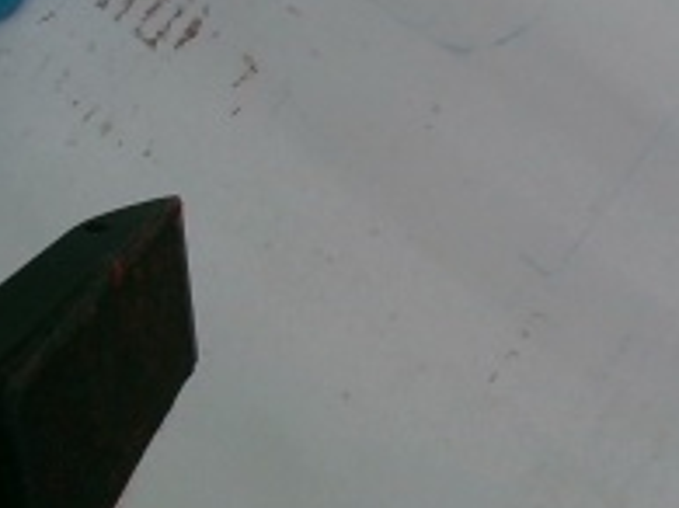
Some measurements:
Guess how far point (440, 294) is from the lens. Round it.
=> 0.29m
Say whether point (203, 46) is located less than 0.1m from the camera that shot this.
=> no
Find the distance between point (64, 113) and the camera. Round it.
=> 0.34m
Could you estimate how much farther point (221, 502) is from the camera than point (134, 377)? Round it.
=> 0.21m
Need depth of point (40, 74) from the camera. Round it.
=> 0.34m
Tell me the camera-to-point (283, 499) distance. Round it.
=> 0.29m
